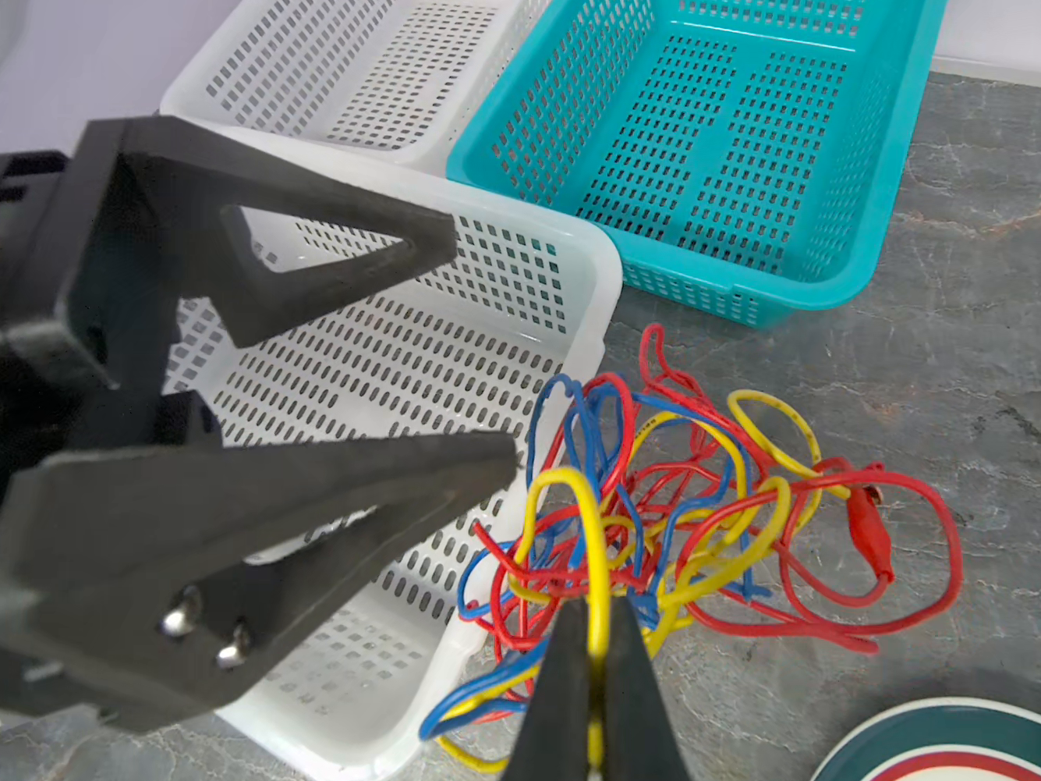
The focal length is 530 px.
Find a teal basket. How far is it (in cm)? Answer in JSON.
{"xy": [643, 241], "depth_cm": 29.3}
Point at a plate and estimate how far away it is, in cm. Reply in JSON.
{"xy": [969, 723], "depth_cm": 25.2}
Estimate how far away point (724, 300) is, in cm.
33.5
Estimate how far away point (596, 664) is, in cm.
7.7
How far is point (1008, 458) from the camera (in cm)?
31.4
